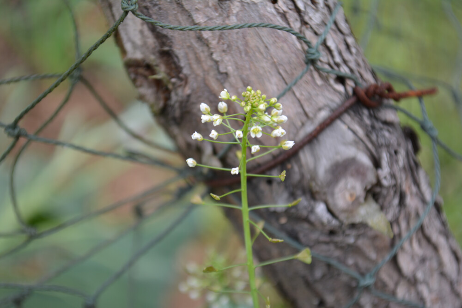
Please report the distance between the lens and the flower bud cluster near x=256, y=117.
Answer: 13.6 cm.
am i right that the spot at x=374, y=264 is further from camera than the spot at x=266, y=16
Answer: Yes.
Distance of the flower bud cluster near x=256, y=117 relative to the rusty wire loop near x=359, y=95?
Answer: 4.8 cm.
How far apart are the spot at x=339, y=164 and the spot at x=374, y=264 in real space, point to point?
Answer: 4.3 cm.
